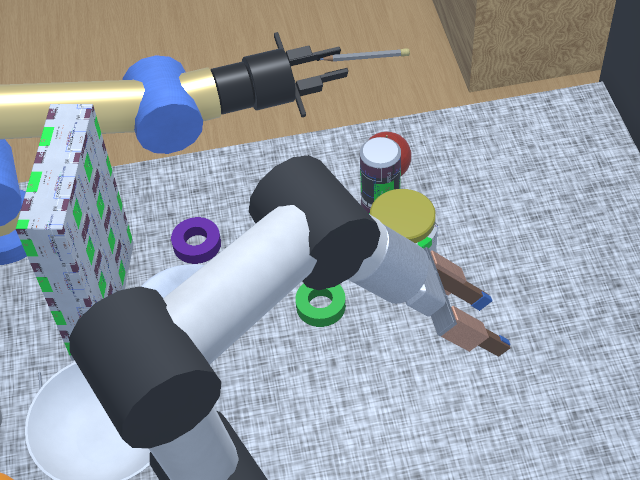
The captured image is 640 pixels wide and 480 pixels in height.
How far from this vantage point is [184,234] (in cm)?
147.6

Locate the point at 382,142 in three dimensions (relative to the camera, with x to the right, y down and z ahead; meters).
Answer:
(0.080, -0.125, 1.404)

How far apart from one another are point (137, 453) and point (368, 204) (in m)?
0.440

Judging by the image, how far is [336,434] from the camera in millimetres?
1299

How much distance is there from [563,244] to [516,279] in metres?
0.088

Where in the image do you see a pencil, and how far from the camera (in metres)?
[367, 55], 1.466 metres

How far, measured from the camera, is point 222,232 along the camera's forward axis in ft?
4.911

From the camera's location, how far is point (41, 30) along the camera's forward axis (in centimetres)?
292.5

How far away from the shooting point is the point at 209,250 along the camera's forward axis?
145.5 cm

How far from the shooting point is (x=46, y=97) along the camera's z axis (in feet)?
4.381

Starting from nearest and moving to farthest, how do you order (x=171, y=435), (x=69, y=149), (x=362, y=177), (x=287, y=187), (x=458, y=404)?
(x=171, y=435)
(x=287, y=187)
(x=69, y=149)
(x=458, y=404)
(x=362, y=177)

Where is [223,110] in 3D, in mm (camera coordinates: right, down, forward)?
(-125, -168, 1418)

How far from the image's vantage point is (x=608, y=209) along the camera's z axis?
1491mm

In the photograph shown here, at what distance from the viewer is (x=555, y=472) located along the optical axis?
1257mm

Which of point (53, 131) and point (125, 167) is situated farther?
point (125, 167)

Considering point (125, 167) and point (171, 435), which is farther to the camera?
point (125, 167)

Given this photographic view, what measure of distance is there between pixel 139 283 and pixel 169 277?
0.045 meters

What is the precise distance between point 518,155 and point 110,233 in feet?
1.934
